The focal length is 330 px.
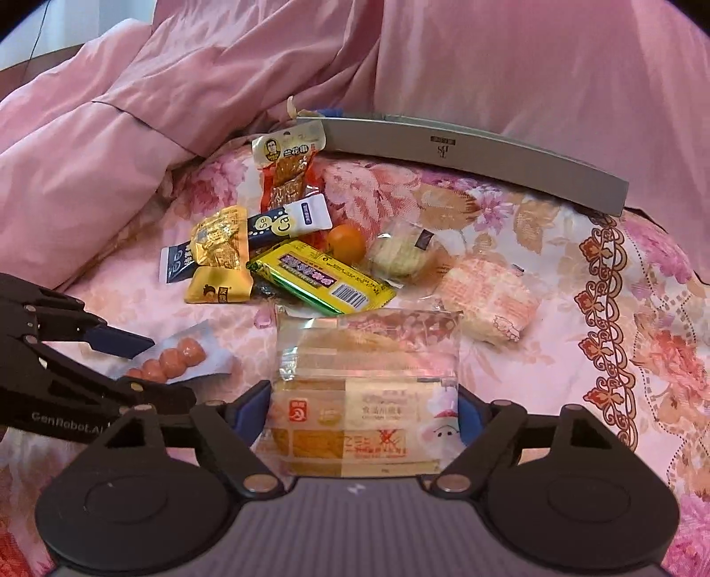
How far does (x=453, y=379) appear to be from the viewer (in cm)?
11.5

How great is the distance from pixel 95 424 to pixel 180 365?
91mm

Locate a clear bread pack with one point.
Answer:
[366, 391]

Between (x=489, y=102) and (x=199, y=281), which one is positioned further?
(x=489, y=102)

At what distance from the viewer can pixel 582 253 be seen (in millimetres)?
233

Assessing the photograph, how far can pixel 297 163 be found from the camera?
0.30 meters

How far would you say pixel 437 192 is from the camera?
0.893 ft

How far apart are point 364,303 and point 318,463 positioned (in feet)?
0.47

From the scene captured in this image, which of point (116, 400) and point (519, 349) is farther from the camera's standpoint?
point (519, 349)

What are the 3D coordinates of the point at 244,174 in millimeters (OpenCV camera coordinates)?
(-127, -149, 332)

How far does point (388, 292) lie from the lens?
24.8cm

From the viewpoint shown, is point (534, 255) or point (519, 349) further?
point (534, 255)

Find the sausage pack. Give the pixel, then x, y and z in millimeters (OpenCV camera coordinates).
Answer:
(171, 360), at (-117, 33, 181)

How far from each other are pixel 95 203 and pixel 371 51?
1.524ft

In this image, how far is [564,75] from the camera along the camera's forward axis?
0.34 meters

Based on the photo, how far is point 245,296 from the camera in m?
0.24

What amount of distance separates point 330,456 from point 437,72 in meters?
0.53

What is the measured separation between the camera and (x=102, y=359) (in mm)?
190

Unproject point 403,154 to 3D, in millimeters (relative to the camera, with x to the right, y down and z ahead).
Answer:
(42, -145, 285)
